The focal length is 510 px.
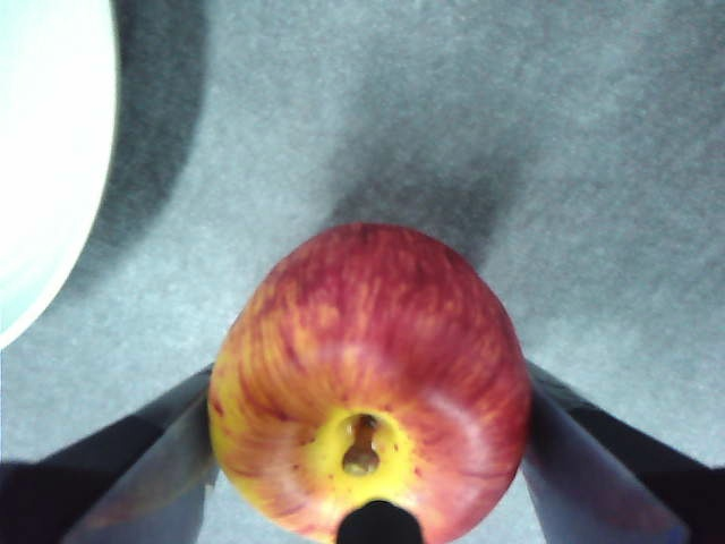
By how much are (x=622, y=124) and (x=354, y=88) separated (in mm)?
73

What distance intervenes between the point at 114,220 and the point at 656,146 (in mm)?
160

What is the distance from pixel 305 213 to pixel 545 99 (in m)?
0.074

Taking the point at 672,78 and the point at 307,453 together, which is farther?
the point at 672,78

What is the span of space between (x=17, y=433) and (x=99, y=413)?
1.41 inches

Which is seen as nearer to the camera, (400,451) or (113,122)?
(400,451)

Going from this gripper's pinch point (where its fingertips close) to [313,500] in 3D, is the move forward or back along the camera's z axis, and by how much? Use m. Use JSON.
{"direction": "back", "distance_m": 0.034}

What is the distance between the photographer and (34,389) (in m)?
0.181

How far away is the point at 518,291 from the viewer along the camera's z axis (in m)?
0.153

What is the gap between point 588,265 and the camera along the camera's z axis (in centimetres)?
14.9

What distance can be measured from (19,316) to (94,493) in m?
0.094

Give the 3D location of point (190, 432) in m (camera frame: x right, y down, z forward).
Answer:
(-0.035, 0.032, 0.100)

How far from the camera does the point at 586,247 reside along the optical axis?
0.147m

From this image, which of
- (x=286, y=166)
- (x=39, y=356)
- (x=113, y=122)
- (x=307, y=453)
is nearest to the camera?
(x=307, y=453)

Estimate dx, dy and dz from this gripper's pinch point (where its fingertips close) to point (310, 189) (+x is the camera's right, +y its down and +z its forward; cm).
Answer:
(-1.8, -5.0, 1.8)

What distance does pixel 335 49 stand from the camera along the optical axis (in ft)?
0.460

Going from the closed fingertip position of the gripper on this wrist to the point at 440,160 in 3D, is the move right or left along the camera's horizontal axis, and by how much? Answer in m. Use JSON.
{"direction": "right", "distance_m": 0.020}

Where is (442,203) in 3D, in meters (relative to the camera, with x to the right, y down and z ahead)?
(0.021, -0.019, 0.148)

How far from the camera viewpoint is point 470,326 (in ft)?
0.303

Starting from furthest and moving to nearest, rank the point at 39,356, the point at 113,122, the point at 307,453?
1. the point at 39,356
2. the point at 113,122
3. the point at 307,453

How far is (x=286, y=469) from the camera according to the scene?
0.096m

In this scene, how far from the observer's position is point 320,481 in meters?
0.099

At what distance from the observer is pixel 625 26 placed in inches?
5.18

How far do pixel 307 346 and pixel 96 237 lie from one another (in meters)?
0.110

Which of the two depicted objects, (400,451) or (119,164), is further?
(119,164)

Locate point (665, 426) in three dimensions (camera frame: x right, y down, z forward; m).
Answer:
(0.091, 0.049, 0.159)

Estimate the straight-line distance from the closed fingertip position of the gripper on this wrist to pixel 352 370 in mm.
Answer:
48
